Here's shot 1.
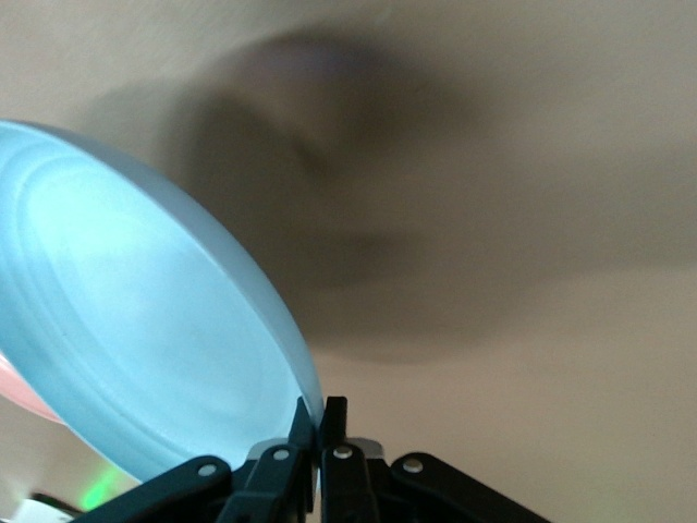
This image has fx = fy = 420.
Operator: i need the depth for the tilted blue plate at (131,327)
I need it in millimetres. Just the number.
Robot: 190
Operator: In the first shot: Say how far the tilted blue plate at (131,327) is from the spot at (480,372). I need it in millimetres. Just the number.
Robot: 201
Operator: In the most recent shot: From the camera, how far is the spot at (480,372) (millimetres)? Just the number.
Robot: 267
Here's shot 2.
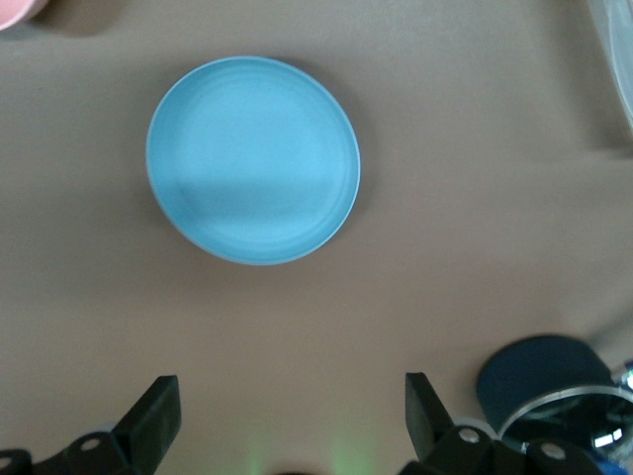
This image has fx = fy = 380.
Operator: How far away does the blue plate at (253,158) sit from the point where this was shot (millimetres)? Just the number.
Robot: 378
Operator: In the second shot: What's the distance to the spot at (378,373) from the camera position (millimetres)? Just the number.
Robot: 505
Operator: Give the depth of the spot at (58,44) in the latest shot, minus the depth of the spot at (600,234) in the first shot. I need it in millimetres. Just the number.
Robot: 142
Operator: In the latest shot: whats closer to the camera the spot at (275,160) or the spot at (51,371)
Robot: spot at (275,160)
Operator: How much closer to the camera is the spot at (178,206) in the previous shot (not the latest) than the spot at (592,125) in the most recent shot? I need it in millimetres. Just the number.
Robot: 235
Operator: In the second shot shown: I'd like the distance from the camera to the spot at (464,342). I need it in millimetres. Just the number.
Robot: 479
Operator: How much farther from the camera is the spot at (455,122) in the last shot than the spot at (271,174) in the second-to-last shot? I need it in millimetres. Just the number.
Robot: 133
